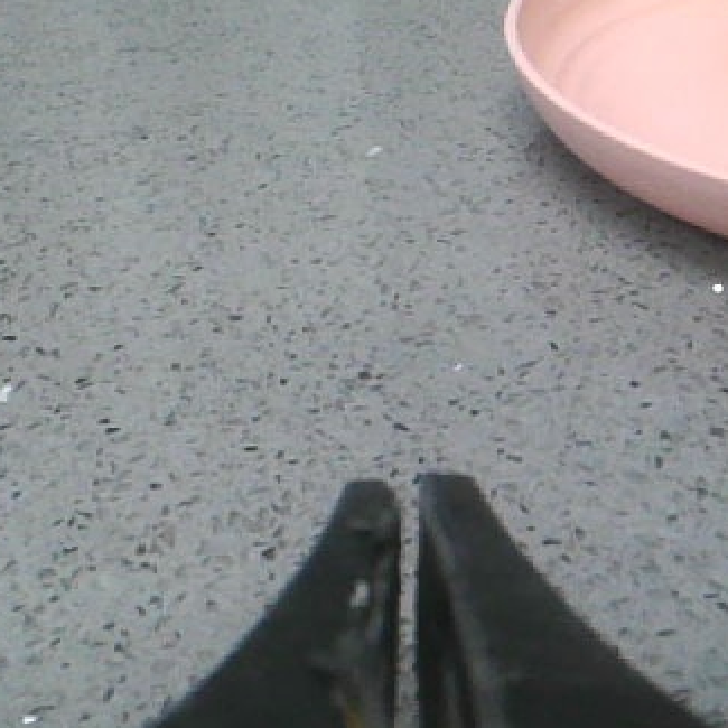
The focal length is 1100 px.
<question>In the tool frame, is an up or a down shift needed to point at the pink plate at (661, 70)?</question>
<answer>Up</answer>
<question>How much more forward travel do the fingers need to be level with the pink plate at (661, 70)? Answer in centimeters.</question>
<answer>Roughly 22.3 cm</answer>
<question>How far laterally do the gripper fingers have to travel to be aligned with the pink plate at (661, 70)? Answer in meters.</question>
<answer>Right 0.078 m</answer>
